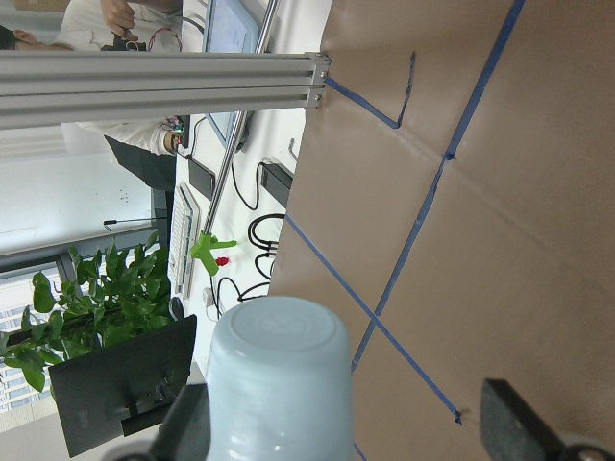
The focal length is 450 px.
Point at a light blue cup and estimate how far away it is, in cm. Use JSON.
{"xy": [279, 367], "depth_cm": 16.2}
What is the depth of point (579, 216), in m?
0.358
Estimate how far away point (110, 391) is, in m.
1.030
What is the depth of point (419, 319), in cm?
53.1
